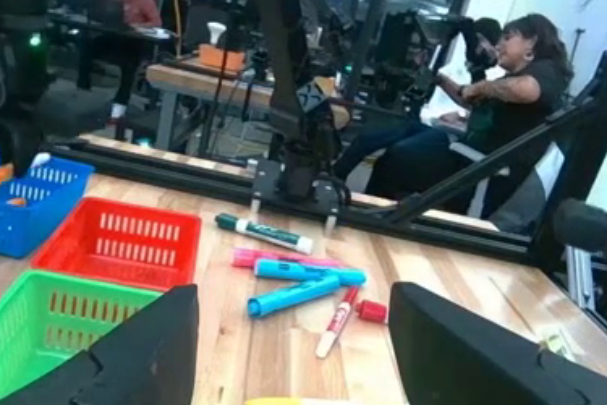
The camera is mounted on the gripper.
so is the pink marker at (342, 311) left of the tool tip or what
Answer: No
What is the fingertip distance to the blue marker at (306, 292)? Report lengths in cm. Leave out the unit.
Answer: 39.8
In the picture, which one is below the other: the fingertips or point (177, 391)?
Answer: Point (177, 391)
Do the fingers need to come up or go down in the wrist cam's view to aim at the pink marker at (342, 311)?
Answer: down
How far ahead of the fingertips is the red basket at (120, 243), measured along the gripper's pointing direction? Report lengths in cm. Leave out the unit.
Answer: 37.4
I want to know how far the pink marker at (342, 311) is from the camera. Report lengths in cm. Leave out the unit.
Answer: 49.1
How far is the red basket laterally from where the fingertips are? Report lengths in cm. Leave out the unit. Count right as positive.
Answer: -13.8
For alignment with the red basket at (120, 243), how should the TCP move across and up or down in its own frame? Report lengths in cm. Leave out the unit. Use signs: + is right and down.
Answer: -13.8, 14.1
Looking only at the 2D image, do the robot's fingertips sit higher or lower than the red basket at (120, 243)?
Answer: Lower
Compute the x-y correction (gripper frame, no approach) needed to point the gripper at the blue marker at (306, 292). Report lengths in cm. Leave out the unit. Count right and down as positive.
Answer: 4.2, 18.2
